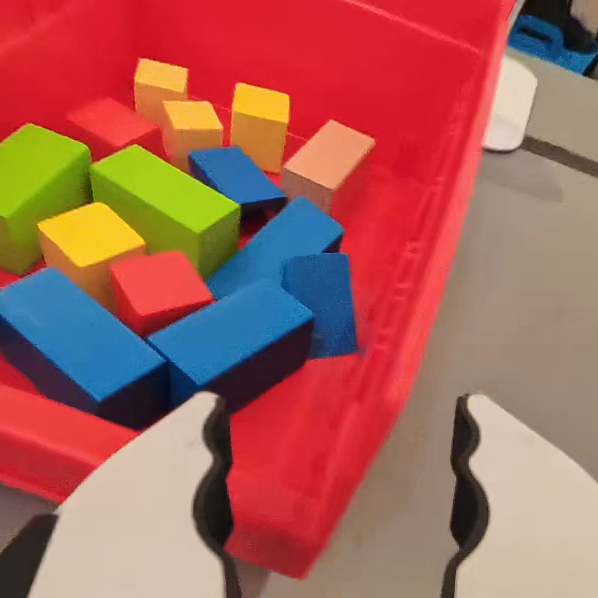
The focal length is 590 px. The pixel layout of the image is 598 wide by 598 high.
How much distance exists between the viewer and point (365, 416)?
0.468ft

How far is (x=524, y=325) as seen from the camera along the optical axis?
312mm

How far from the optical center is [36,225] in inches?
10.63

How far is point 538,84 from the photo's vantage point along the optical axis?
0.547 metres

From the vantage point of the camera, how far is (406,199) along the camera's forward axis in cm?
37.4

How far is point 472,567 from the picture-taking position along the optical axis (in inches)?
2.89

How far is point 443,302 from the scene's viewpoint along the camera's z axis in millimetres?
314

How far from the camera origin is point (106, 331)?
0.215 m

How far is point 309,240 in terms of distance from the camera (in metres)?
0.285
